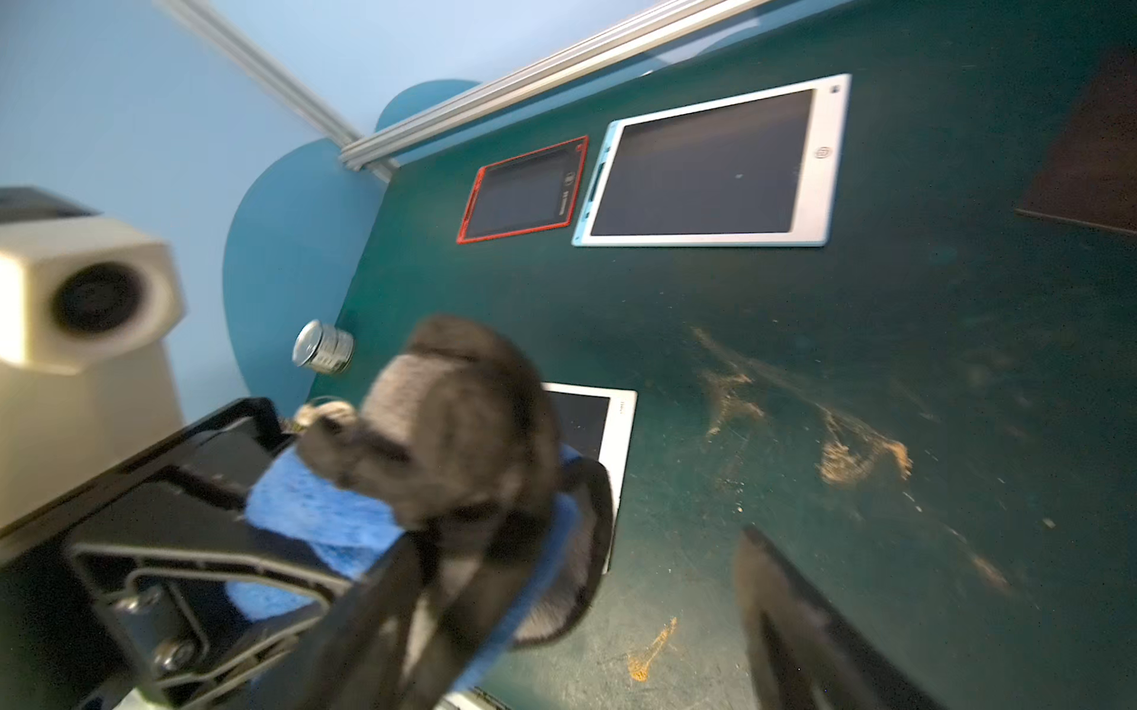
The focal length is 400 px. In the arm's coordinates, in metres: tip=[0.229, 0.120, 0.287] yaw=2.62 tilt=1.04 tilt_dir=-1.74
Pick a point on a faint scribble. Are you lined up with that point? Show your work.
Faint scribble: at (641, 659)
Where the gripper would land if lowered vertically: (751, 558)
Gap right in the picture ≈ -0.097 m
Gap up in the picture ≈ -0.068 m
Picture right, in the arm's axes = (cos(yaw), sin(yaw)) = (cos(2.62), sin(2.62)) = (-0.867, 0.498)
Picture up, in the arm's axes = (-sin(yaw), cos(yaw)) = (-0.498, -0.867)
Move = gap right * picture right + gap up * picture up = -0.097 * (-0.867, 0.498) + (-0.068) * (-0.498, -0.867) = (0.118, 0.011) m
New position = tip + move = (0.229, 0.120) + (0.118, 0.011) = (0.347, 0.131) m
Length of the move = sqrt(0.118^2 + 0.011^2) = 0.119 m
Lined up (within 0.02 m)? 0.119 >= 0.02, so no
